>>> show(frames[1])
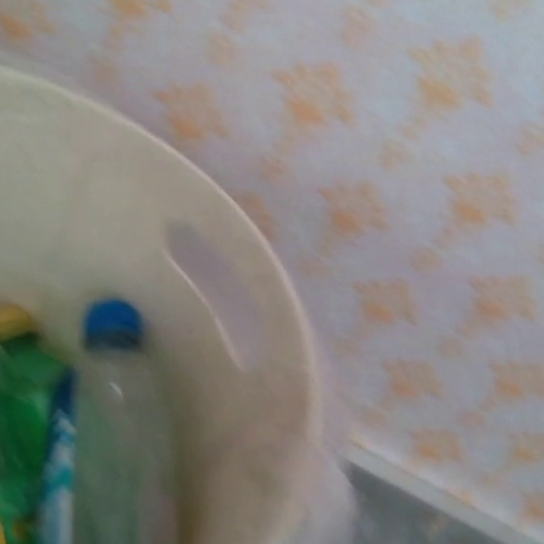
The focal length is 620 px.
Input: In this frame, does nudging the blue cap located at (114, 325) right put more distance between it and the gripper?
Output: no
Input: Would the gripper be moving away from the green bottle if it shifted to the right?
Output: yes
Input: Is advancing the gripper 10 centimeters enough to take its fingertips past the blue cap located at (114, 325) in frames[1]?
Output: no
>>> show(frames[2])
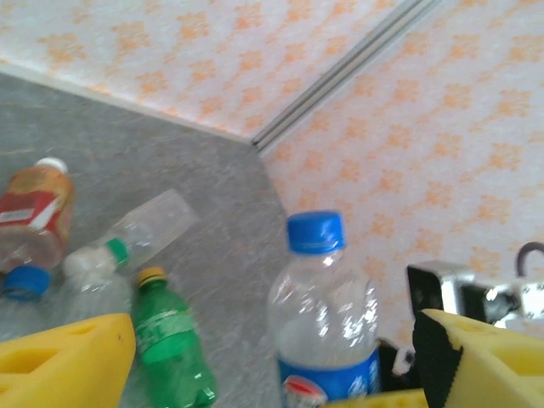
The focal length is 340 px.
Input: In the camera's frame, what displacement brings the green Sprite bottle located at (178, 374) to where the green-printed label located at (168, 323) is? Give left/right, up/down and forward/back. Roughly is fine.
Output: 2 centimeters to the left, 4 centimeters up and 2 centimeters forward
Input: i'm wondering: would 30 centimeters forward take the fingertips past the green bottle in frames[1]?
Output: yes
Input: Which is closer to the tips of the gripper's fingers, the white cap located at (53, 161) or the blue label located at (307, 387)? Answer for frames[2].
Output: the blue label
